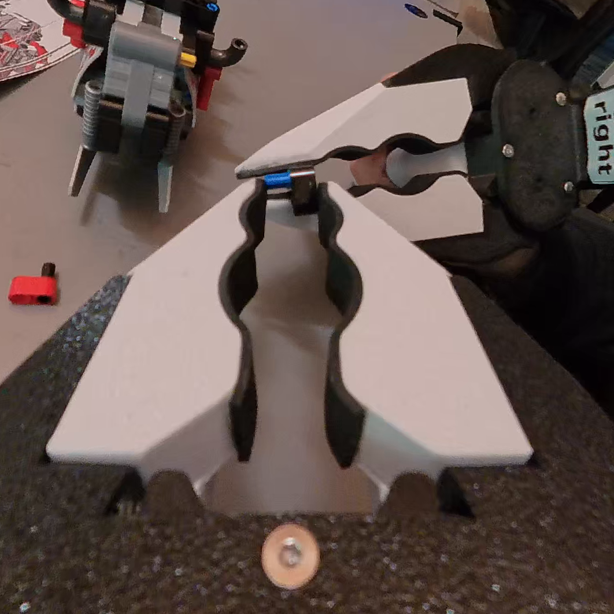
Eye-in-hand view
is the point at <306, 473> more distant from the lens than the point at <76, 437>
Write 1 for yes and 0 for no.
1

What's the depth of the point at <509, 439> in this frame, in cm? Leave out the unit.
7

How far away does the point at <377, 426> sit from the point where this was shot, in cm? Leave out the unit.
7

In this picture, how far from the camera is the point at <217, 447>, in cm? Leave out the unit.
7

